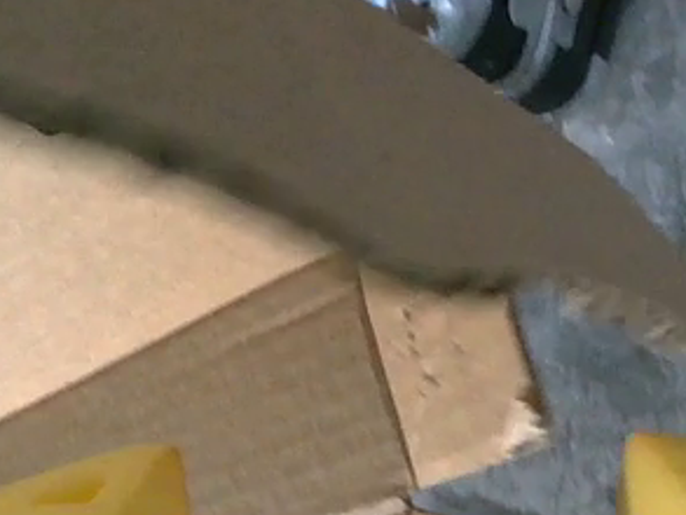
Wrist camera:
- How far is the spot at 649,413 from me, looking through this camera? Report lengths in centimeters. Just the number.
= 17.3
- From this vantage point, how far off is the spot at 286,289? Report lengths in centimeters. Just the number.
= 14.6
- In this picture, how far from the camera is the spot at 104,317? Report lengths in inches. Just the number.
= 6.2
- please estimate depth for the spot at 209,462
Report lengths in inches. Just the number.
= 6.3
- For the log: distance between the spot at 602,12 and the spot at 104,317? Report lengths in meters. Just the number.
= 0.106
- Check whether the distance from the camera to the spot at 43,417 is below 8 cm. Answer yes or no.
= No
